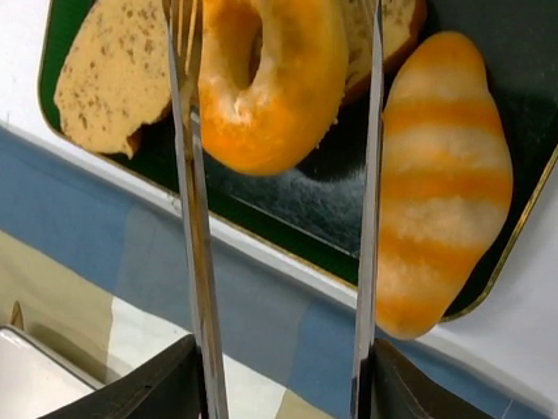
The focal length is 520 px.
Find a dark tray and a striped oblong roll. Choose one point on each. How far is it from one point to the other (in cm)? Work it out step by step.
Dark tray: pixel (546, 29), depth ≈ 21.5 cm
Striped oblong roll: pixel (447, 173), depth ≈ 20.4 cm
Difference across the image ≈ 7.8 cm
Depth difference = 21.5 − 20.4 = 1.1 cm
Total distance = √(difference across the image² + depth difference²) = √(7.8² + 1.1²) = 7.9 cm
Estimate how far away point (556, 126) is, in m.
0.214
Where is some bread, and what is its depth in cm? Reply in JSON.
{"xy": [114, 83], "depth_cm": 29.9}
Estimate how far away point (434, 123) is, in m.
0.206
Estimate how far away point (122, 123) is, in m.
0.302
